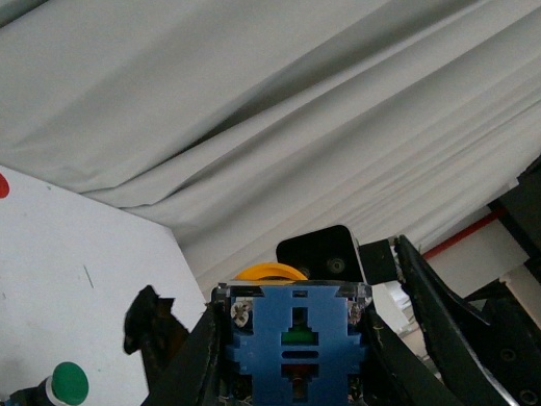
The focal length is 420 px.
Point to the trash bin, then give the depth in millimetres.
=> trash bin not visible
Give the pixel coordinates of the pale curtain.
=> (278,92)
